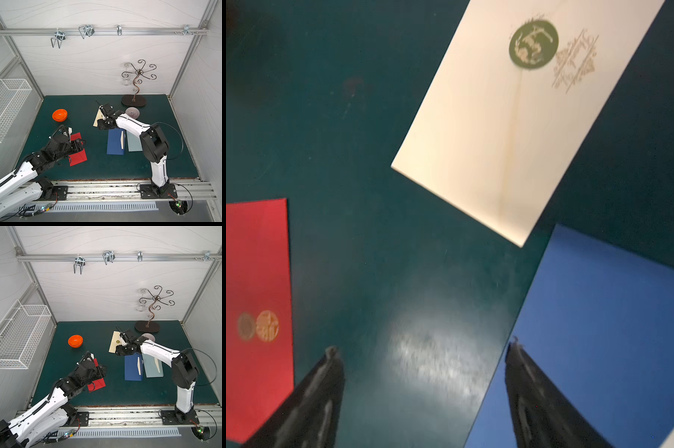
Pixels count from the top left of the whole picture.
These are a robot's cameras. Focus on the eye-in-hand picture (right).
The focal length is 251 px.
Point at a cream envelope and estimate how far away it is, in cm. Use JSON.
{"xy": [512, 128], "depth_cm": 16.9}
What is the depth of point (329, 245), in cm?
21.7
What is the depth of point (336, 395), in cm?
8.9
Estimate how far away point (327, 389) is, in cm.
8.5
